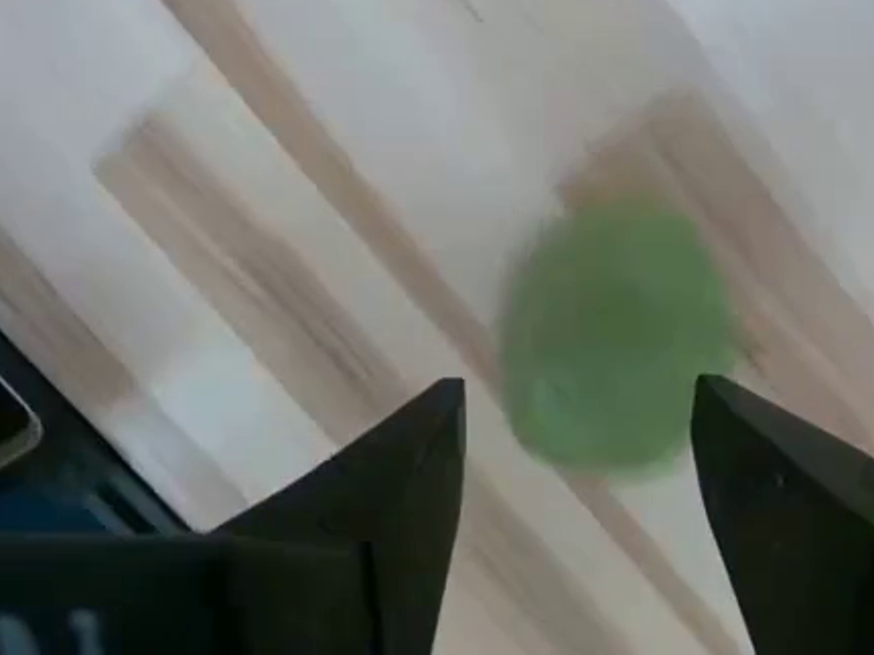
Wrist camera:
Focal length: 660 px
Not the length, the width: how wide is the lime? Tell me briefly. 2.3 inches, roughly.
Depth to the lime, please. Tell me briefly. About 6.5 inches from the camera.
